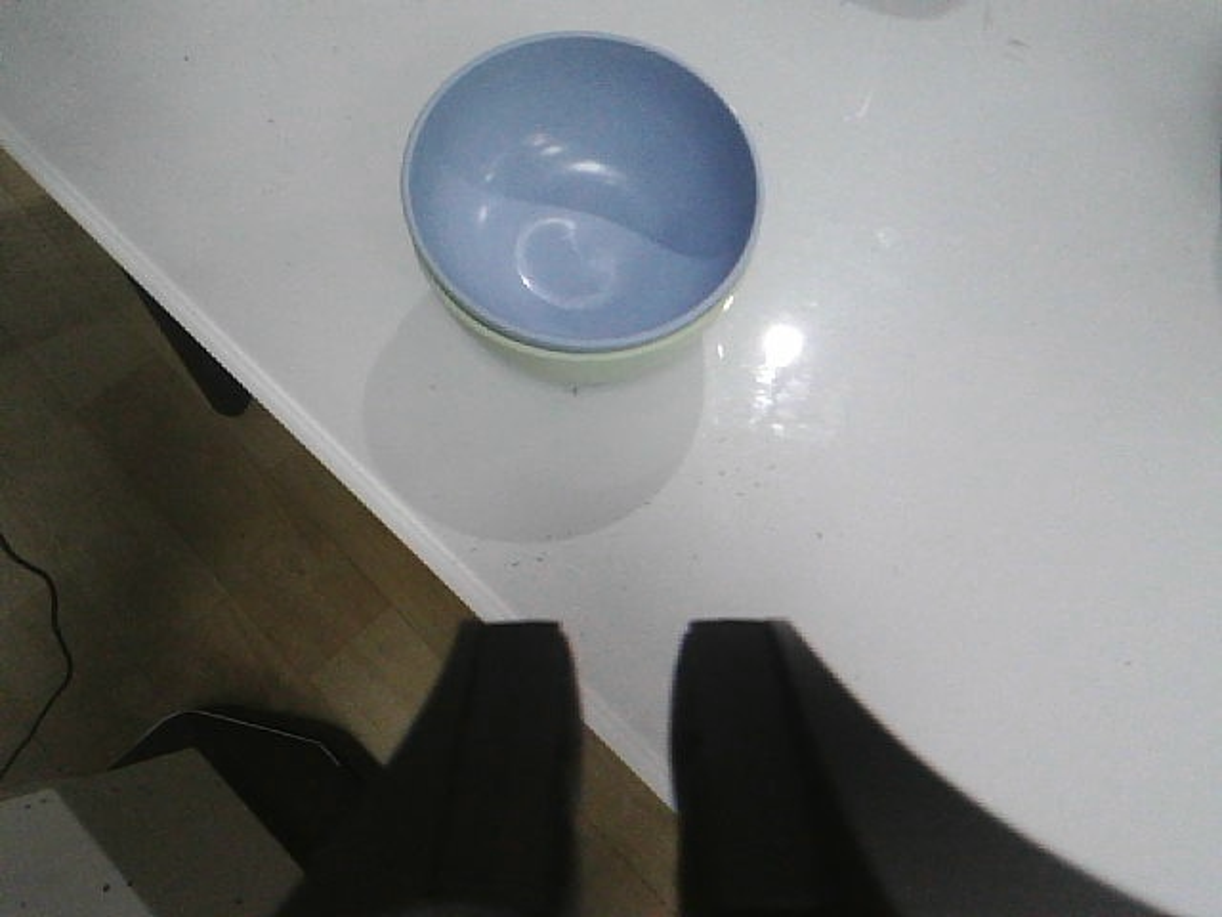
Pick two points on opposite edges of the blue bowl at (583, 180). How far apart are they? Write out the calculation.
Physical size ≈ 13.4 cm
Edges: (403, 192), (758, 192)
Size in pixels = 758 − 403 = 355 px
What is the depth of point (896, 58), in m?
0.485
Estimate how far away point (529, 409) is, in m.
0.394
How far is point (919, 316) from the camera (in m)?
0.417
